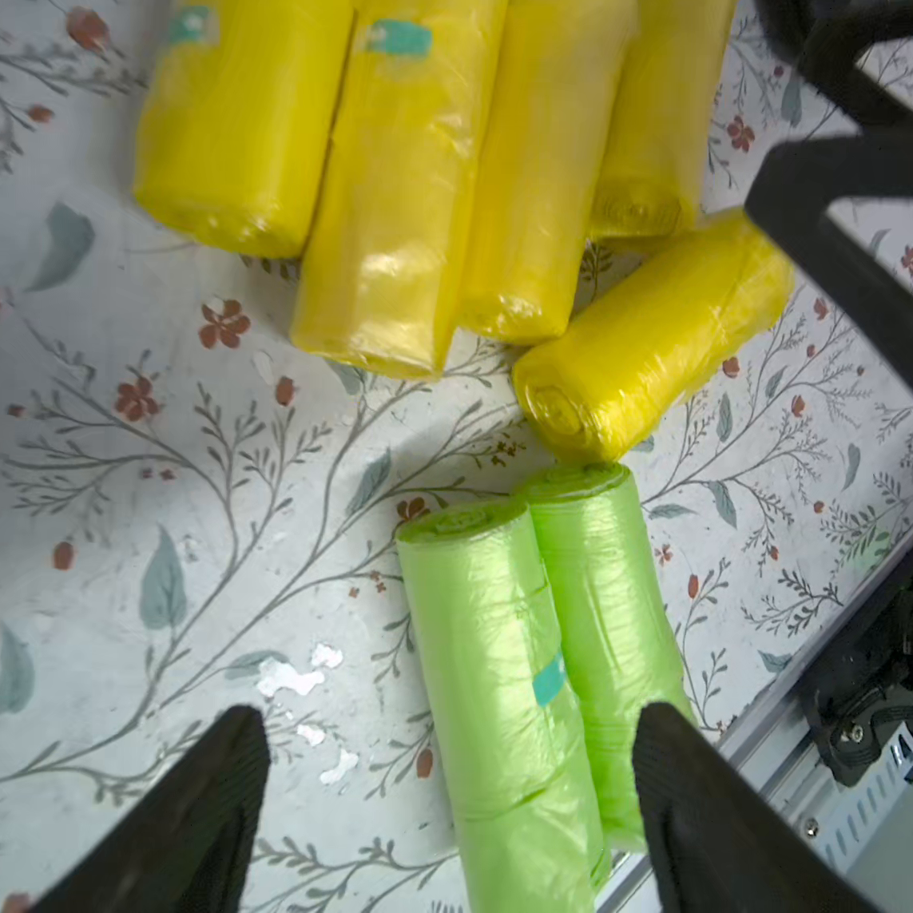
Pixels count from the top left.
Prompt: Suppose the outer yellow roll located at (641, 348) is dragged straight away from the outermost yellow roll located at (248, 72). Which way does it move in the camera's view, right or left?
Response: Right

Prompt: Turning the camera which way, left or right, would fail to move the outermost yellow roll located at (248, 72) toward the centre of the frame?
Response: Right

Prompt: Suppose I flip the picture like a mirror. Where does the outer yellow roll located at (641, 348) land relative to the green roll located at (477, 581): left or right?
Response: Left

